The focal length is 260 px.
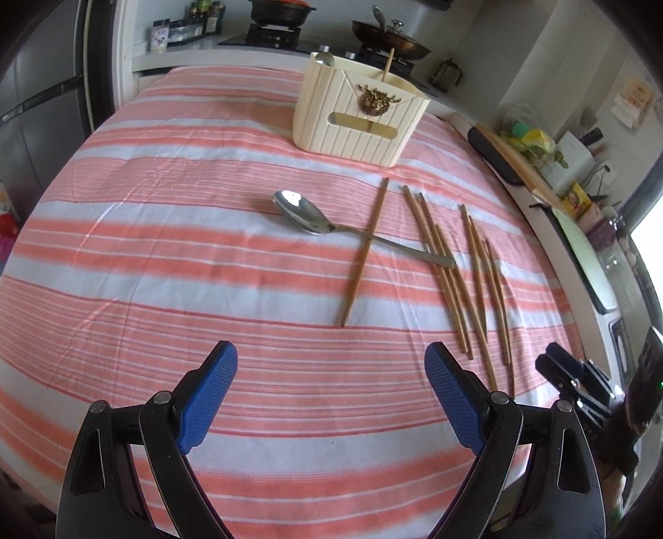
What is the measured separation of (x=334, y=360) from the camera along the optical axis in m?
0.180

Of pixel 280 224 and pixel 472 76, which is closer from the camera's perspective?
pixel 280 224

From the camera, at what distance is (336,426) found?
0.152m

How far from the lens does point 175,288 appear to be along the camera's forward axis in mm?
172

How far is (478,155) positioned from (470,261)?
0.510 m

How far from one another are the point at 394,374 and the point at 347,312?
6.3 cm

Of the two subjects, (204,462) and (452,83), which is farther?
(452,83)

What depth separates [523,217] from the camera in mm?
467

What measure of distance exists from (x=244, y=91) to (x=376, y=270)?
0.446 meters

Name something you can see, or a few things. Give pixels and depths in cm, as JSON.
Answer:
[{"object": "striped cloth", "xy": [165, 270], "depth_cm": 17.6}, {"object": "spoon", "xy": [306, 216], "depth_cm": 23.4}]

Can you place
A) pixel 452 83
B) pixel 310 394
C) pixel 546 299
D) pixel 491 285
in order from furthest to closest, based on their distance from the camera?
pixel 452 83 → pixel 546 299 → pixel 491 285 → pixel 310 394

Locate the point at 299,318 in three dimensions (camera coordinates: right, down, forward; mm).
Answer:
(-23, 33, 191)

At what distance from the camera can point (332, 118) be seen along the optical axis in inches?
10.98

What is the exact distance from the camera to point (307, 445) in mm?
140

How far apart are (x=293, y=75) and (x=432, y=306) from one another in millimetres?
655

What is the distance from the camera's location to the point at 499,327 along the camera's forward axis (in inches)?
9.92

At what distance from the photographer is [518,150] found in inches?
26.85

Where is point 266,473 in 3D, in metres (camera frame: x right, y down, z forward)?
(-0.040, 0.125, 0.122)
